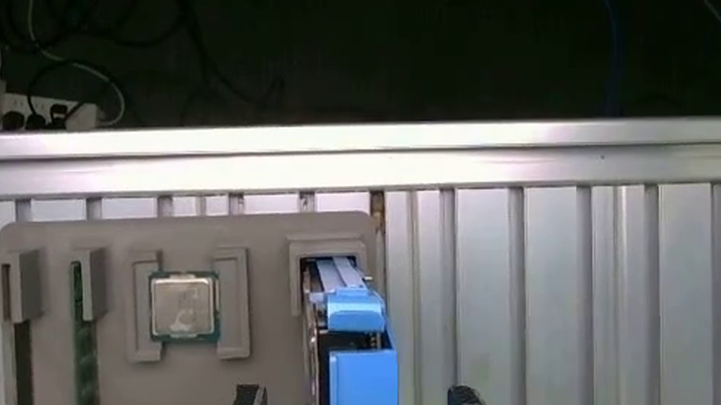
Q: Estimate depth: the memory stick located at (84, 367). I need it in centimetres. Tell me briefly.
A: Close to 30.7cm.
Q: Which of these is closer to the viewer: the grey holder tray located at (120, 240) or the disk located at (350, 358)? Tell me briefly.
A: That's the disk.
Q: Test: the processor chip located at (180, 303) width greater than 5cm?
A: no
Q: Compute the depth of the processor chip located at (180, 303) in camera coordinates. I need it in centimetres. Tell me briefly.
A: The depth is 31.2cm.
